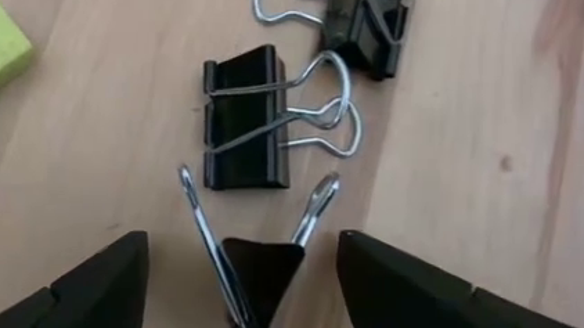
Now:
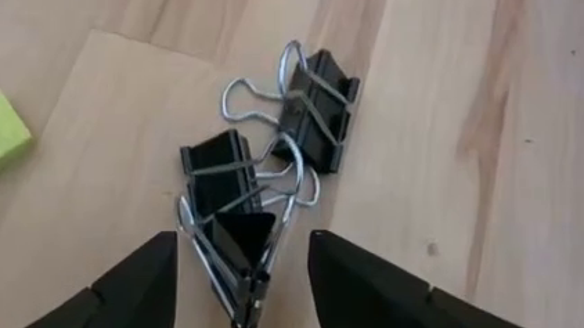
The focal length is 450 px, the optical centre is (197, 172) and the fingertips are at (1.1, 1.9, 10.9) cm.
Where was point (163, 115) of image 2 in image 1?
[186, 19]
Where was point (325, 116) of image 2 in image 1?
[380, 9]
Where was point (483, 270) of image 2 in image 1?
[566, 186]
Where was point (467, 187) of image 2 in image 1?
[545, 90]
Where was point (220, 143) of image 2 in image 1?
[251, 60]
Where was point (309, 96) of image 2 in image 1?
out of view
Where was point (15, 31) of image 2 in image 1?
out of view
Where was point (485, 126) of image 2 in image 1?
[566, 18]
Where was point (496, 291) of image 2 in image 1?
[582, 210]
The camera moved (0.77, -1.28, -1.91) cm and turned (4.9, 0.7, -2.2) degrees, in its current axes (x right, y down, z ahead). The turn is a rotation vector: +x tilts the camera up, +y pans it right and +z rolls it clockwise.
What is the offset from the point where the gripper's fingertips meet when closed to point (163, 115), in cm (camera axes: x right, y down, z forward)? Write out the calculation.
Same point in image 1: (186, 19)
Lens distortion: small
Without the rotation = (186, 19) rotated by (-4.9, -0.7, 2.2) degrees = (186, 60)
Shift in y = 60 - 115 = -55 px
Pixels from centre = 60 - 172 = -112 px
Depth = (focal length * move down - pixels from centre * move ahead) / shift = (450 * (-1.28) - (-112) * (-1.91)) / (-55) = (-576 - 213.92) / (-55) = -789.92 / (-55) = 14.4 cm
Right of the camera = (x - centre x) * depth / focal length = (163 - 197) * 14.4 / 450 = -1.1 cm
Down from the camera = (y - centre y) * depth / focal length = (115 - 172) * 14.4 / 450 = -1.8 cm
Offset = (right, down, depth) - fingertips = (-1.1, -1.8, 14.4) - (1.1, 1.9, 10.9) = (-2.2, -3.7, 3.5) cm
If I closed now, would that point be between the fingertips? no
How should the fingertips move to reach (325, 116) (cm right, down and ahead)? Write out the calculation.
Same point in image 1: (380, 9)
Lens distortion: small
Without the rotation = (380, 9) rotated by (-4.9, -0.7, 2.2) degrees = (374, 59)
Shift in y = 59 - 116 = -57 px
Pixels from centre = 59 - 172 = -113 px
Depth = (focal length * move down - pixels from centre * move ahead) / shift = (450 * (-1.28) - (-113) * (-1.91)) / (-57) = (-576 - 215.83) / (-57) = -791.83 / (-57) = 13.9 cm
Right of the camera = (x - centre x) * depth / focal length = (325 - 197) * 13.9 / 450 = 4.0 cm
Down from the camera = (y - centre y) * depth / focal length = (116 - 172) * 13.9 / 450 = -1.7 cm
Offset = (right, down, depth) - fingertips = (4.0, -1.7, 13.9) - (1.1, 1.9, 10.9) = (2.9, -3.6, 3.0) cm
If I closed now, would that point be between the fingertips? no
